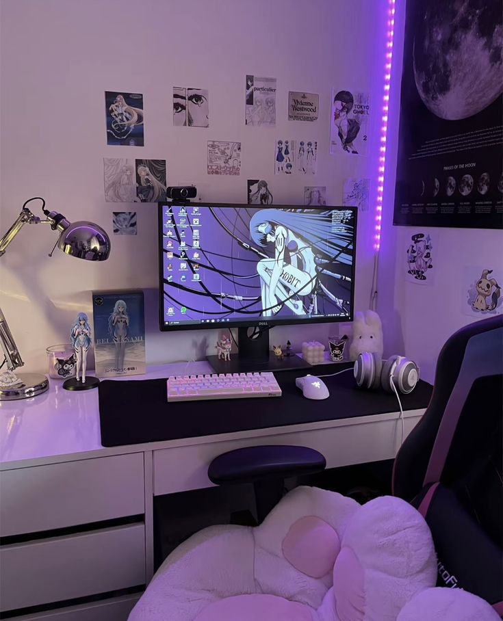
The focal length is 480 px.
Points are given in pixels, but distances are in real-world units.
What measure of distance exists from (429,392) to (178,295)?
31.3 inches

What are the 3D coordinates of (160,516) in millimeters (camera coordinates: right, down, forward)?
(-299, 678, 1587)

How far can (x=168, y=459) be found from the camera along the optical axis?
110 centimetres

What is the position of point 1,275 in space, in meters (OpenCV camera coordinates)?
(-0.75, -0.11, 1.44)

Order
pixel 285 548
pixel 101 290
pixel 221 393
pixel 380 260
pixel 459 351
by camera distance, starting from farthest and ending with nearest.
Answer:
pixel 380 260
pixel 101 290
pixel 221 393
pixel 285 548
pixel 459 351

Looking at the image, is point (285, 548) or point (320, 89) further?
point (320, 89)

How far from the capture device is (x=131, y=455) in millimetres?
1070

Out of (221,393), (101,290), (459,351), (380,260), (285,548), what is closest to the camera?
(459,351)

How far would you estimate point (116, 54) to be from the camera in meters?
1.44

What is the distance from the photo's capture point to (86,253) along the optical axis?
49.7 inches

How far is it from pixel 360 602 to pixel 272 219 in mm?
1065

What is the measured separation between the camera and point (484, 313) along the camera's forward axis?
4.42 feet

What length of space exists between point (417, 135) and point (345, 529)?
123cm

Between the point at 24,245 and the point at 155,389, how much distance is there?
0.59 m

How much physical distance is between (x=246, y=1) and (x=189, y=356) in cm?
117

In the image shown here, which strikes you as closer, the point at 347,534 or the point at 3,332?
the point at 347,534

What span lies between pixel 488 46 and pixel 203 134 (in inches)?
33.2

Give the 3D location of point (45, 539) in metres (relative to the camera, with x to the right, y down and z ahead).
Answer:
(-0.45, 0.50, 1.06)

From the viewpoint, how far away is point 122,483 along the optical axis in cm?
108

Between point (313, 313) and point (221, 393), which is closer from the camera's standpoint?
point (221, 393)

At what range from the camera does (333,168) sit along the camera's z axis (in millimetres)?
1716

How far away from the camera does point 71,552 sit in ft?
3.50

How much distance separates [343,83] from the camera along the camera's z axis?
1.68m
